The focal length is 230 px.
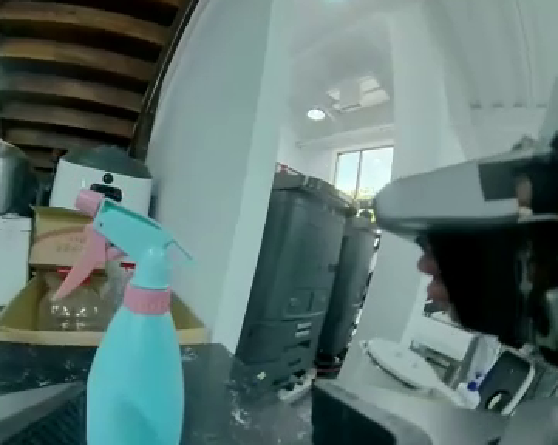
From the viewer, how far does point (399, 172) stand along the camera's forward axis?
1212 millimetres

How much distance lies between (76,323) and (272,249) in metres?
0.779

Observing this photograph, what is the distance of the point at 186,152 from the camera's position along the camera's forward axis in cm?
107.5

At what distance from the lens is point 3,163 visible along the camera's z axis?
0.657 metres

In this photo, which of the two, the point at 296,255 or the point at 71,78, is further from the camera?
the point at 71,78

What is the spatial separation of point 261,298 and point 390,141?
298.84 inches

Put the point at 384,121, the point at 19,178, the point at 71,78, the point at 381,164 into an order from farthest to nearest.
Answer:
the point at 381,164 > the point at 384,121 > the point at 71,78 > the point at 19,178

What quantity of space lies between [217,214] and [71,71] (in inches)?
68.27

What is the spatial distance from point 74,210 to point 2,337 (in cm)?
56.9

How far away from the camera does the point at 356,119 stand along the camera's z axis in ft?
23.019

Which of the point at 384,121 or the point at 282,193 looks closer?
the point at 282,193

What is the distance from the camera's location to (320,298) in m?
1.079

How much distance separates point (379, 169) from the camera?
24.050 feet

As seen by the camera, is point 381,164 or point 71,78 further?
point 381,164

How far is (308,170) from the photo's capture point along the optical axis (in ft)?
28.268

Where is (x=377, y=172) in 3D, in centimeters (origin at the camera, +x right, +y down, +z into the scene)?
(299.9, -154.5, 733.5)

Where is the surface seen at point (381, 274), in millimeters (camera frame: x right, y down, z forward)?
(514, 238, 1163)

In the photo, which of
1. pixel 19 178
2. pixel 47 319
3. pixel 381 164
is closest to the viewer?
pixel 47 319

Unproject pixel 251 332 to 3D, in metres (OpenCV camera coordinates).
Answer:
(-0.092, 0.426, 0.839)

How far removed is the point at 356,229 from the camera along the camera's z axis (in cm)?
149.7

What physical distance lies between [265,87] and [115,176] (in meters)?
0.796

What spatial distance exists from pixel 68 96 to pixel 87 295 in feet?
5.289

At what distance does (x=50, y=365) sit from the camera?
0.234 m
